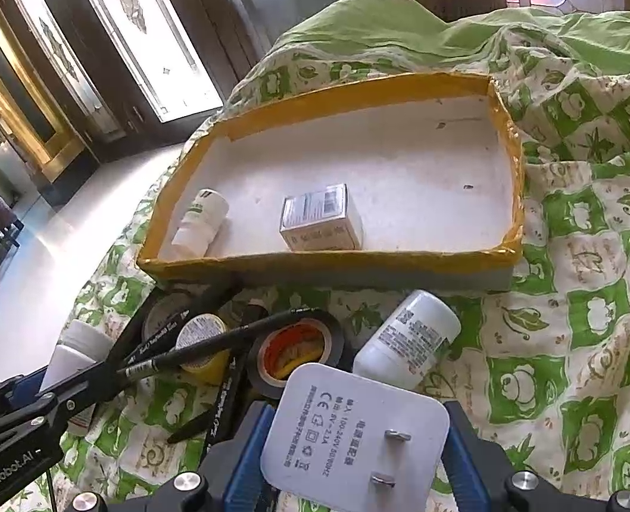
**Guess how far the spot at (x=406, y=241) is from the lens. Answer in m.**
About 0.239 m

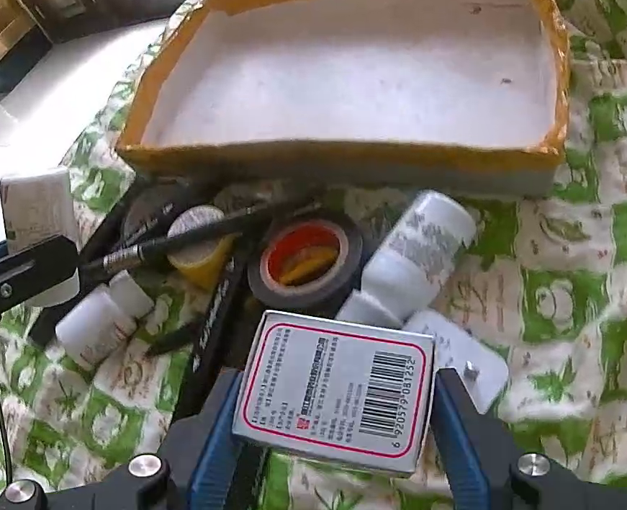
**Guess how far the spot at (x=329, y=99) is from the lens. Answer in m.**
About 0.292 m

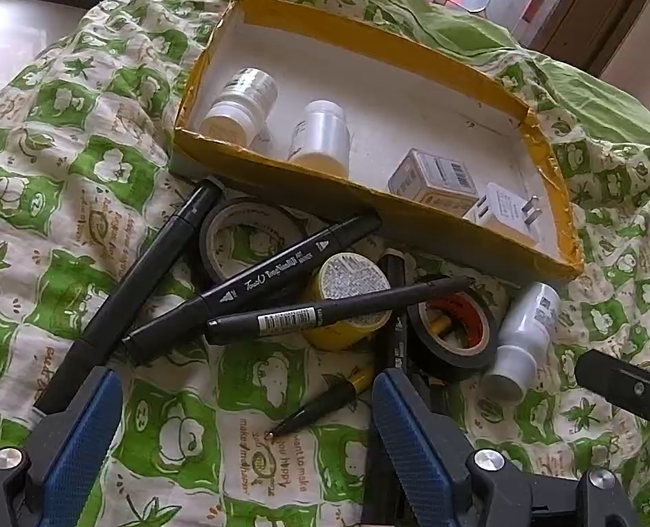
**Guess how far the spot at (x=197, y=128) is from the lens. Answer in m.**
About 0.242 m

